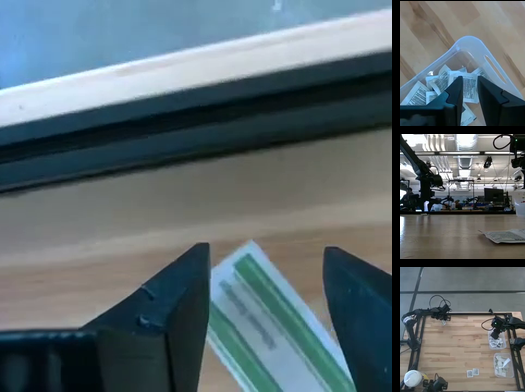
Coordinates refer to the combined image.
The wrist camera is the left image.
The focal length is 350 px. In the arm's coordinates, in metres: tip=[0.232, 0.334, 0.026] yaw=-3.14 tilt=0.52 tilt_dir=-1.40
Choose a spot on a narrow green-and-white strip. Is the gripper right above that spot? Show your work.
Narrow green-and-white strip: at (262, 320)
Going straight down, the gripper lands at: (271, 260)
Offset right in the image ≈ -0.003 m
Offset up in the image ≈ -0.021 m
Image right, in the arm's axes = (cos(yaw), sin(yaw)) = (cos(-3.14), sin(-3.14)) = (-1.000, -0.002)
Image up, in the arm's axes = (-sin(yaw), cos(yaw)) = (0.002, -1.000)
Move = offset right · image right + offset up · image up = -0.003 · (-1.000, -0.002) + (-0.021) · (0.002, -1.000) = (0.003, 0.021) m
New position = tip + move = (0.232, 0.334) + (0.003, 0.021) = (0.235, 0.355) m
Distance to move = √(0.003² + 0.021²) = 0.021 m
Lined up (within 0.02 m)? 0.021 ≥ 0.02, so no
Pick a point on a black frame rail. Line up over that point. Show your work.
Black frame rail: at (236, 104)
Going straight down, the gripper lands at: (271, 260)
Offset right in the image ≈ -0.010 m
Offset up in the image ≈ 0.048 m
Image right, in the arm's axes = (cos(yaw), sin(yaw)) = (cos(-3.14), sin(-3.14)) = (-1.000, -0.002)
Image up, in the arm's axes = (-sin(yaw), cos(yaw)) = (0.002, -1.000)
Move = offset right · image right + offset up · image up = -0.010 · (-1.000, -0.002) + 0.048 · (0.002, -1.000) = (0.010, -0.048) m
New position = tip + move = (0.232, 0.334) + (0.010, -0.048) = (0.242, 0.286) m
Distance to move = √(0.010² + (-0.048)²) = 0.049 m
Lined up before the move (within 0.02 m)? 0.049 ≥ 0.02, so no
